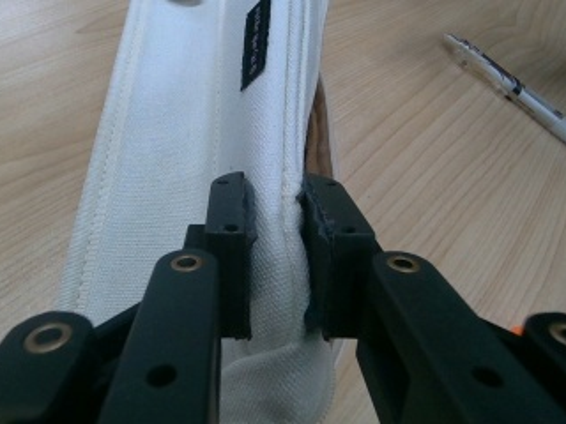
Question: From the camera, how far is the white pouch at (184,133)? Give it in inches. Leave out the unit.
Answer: 7.4

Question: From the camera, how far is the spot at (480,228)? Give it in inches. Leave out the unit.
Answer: 8.8

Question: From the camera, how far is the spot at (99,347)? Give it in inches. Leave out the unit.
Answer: 2.5

